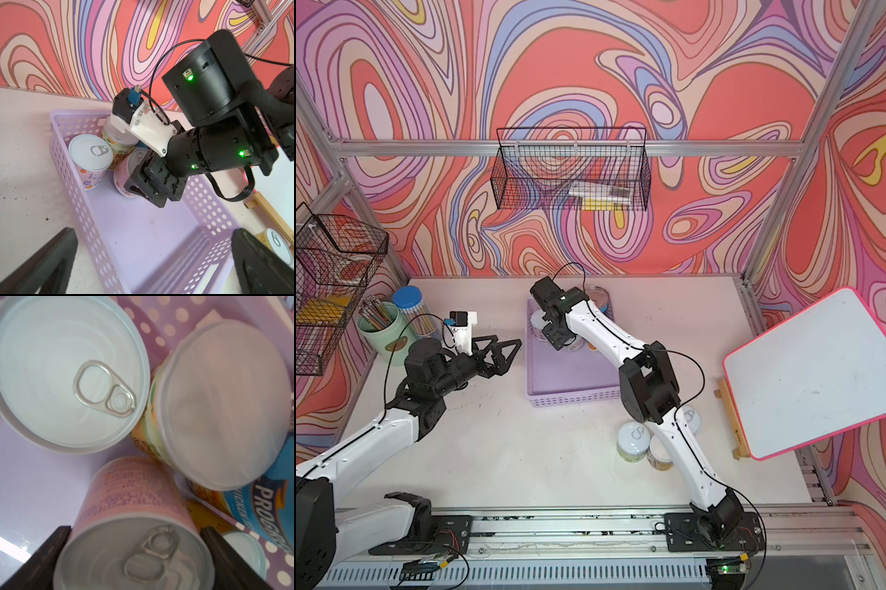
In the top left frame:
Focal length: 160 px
<question>What's the left-right separation from the fingertips to the tilted pink can @ (122, 175) in cm?</question>
<answer>5.7 cm left</answer>
<question>Give the along-axis distance from the fingertip plane to the tilted pink can @ (122, 175). Use cm.</question>
<answer>18.3 cm</answer>
